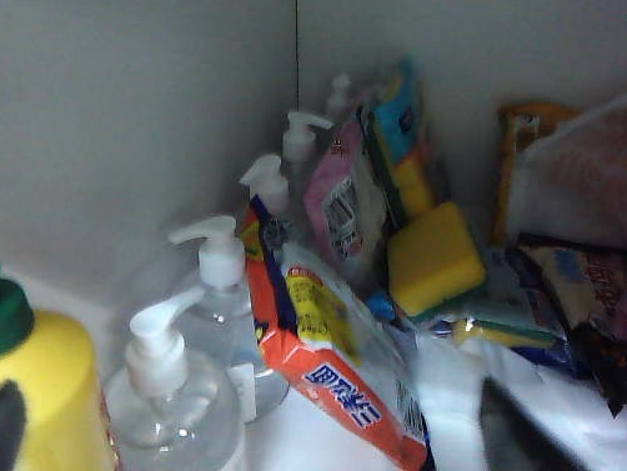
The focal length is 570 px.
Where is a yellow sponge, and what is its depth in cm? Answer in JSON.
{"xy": [434, 259], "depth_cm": 44.6}
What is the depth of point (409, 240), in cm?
48.9
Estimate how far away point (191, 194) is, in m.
0.400
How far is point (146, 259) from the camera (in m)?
0.351
